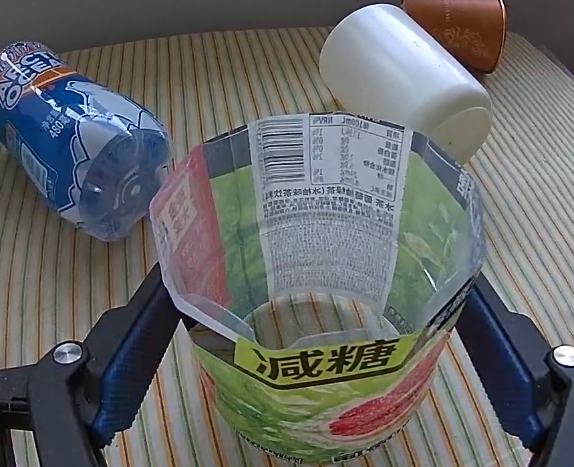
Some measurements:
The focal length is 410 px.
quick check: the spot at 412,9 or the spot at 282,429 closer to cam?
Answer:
spot at 282,429
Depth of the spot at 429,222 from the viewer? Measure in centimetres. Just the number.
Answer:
11.1
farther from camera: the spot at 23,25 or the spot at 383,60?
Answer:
spot at 23,25
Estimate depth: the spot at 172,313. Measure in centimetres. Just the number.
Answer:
10.6
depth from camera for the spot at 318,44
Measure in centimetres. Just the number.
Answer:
31.7
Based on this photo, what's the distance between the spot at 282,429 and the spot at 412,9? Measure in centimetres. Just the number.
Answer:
30.9
